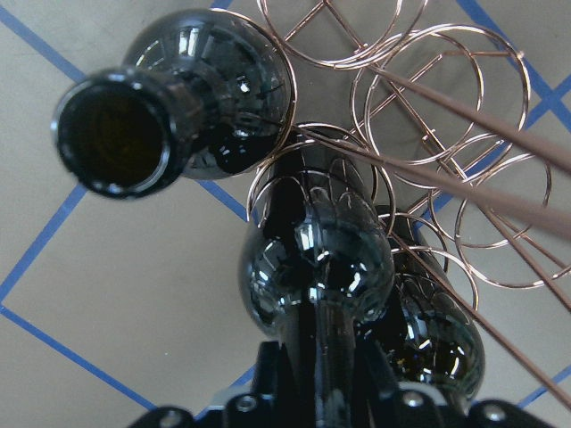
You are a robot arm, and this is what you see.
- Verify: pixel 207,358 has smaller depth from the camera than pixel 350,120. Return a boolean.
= False
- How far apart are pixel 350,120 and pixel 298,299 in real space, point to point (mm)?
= 203
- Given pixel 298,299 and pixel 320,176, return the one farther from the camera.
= pixel 320,176
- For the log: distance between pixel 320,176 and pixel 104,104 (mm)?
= 145
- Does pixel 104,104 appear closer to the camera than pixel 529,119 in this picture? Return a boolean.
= True
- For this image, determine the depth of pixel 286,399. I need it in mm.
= 114
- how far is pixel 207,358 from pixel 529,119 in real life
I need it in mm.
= 366
